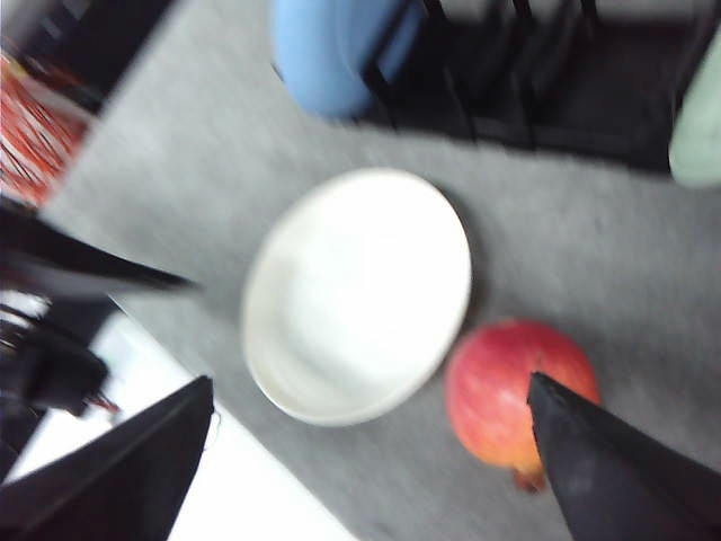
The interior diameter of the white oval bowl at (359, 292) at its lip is 19.1 cm.
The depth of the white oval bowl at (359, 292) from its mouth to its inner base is 2.1 cm.
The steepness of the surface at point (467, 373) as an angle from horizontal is 24°.
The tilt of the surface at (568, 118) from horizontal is 3°.
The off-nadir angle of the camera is 40°.
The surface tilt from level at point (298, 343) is 11°.
